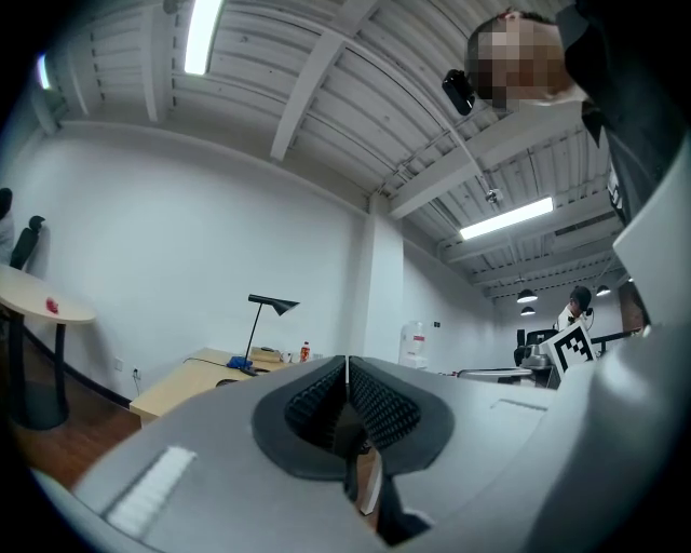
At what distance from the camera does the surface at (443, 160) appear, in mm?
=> 1461 millimeters.
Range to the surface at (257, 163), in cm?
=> 146.7 centimeters.
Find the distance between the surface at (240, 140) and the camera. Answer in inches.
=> 52.0 inches.
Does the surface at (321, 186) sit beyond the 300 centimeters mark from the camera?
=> Nope.
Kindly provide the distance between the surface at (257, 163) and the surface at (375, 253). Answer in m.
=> 1.688 meters.
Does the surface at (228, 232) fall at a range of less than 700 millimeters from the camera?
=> Nope.
